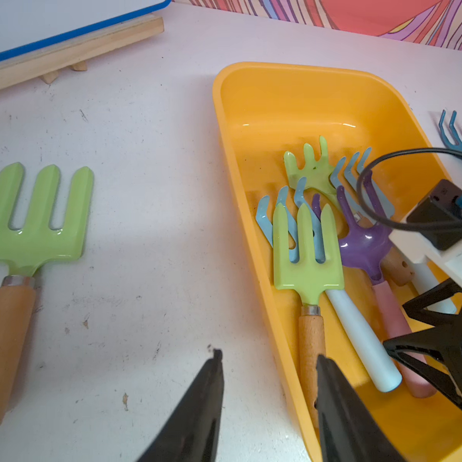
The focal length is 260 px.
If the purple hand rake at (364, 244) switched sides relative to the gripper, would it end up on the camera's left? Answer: yes
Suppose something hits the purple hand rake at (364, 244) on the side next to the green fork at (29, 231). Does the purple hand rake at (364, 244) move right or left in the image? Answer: right
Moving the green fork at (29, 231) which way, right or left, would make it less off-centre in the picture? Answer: right
